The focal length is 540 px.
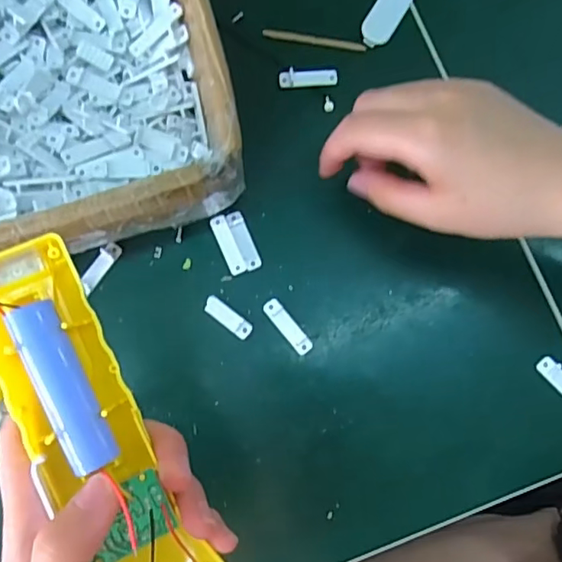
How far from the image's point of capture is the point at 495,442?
1.023 feet

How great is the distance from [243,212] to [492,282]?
0.156 metres

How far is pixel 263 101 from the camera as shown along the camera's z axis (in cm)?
35.1

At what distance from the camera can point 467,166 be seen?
0.799 ft

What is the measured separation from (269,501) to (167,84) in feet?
0.798

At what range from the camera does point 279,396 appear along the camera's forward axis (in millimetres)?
317

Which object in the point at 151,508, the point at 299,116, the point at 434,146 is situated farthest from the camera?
the point at 299,116

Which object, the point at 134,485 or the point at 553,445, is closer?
the point at 134,485

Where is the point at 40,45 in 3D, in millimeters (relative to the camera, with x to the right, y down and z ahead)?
(-135, -133, 306)

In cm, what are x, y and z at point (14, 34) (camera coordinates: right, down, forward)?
(-14.6, -13.5, 29.8)

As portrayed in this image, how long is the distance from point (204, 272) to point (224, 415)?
0.085 m

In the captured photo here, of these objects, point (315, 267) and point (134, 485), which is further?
point (315, 267)

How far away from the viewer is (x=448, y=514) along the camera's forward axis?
0.303m

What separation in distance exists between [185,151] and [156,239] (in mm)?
61

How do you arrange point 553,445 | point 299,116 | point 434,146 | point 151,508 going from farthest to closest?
point 299,116 > point 553,445 > point 434,146 > point 151,508

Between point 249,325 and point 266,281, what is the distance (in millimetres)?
29

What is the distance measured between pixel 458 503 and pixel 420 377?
7.2 cm

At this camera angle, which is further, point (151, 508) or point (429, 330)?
point (429, 330)

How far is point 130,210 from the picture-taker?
26.2 centimetres

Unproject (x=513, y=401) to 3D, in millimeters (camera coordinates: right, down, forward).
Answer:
(135, 70, 317)

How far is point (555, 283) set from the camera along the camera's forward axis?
0.327 m

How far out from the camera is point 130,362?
32.2cm

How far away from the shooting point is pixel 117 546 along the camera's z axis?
0.208 m
